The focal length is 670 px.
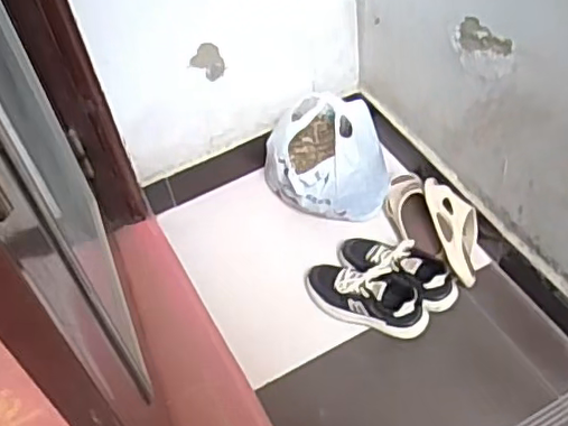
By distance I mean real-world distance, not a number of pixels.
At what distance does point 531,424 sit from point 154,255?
97.0 cm

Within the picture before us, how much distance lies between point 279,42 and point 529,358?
37.49 inches

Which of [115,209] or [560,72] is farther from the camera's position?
[115,209]

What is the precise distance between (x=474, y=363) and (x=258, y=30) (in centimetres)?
92.6

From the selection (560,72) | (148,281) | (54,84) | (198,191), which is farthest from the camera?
(198,191)

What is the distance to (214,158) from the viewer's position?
1.84 m

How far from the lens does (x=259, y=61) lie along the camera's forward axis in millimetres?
1687

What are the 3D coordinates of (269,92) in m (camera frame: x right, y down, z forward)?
(-0.038, -0.315, 1.760)

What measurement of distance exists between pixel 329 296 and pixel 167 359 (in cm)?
41.5

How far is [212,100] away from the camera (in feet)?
5.51

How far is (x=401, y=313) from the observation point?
1484 millimetres

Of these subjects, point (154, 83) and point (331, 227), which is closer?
point (154, 83)

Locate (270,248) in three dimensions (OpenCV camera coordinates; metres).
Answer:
(-0.036, 0.095, 1.815)

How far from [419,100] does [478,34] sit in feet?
1.15

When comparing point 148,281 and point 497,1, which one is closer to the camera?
point 497,1

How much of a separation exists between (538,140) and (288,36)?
68.4cm

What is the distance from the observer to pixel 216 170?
73.45 inches

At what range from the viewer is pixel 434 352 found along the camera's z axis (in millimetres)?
1525

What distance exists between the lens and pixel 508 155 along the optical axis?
141.5 centimetres

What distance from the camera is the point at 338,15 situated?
1714 mm

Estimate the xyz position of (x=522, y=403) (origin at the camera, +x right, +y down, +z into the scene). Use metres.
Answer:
(0.513, 0.409, 1.454)

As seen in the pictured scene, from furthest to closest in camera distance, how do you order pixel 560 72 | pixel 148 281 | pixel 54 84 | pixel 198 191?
pixel 198 191
pixel 148 281
pixel 54 84
pixel 560 72

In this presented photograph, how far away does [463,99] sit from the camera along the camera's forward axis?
1463 mm
